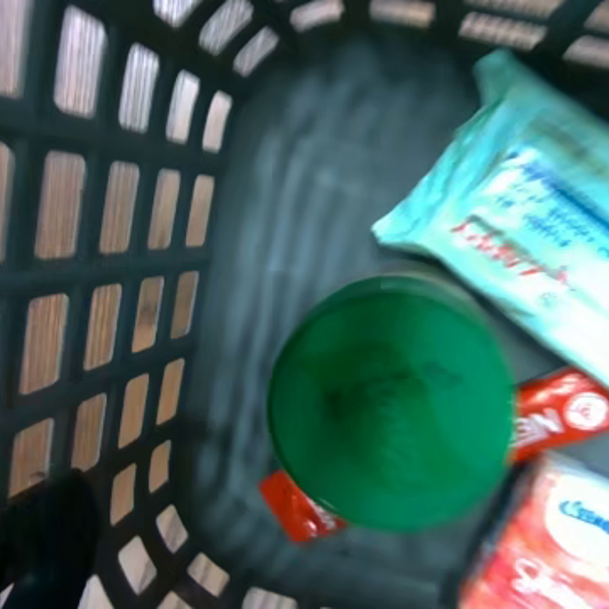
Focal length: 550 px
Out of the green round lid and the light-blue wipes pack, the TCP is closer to the green round lid.
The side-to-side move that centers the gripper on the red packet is 77 mm right.
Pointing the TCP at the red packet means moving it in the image down.
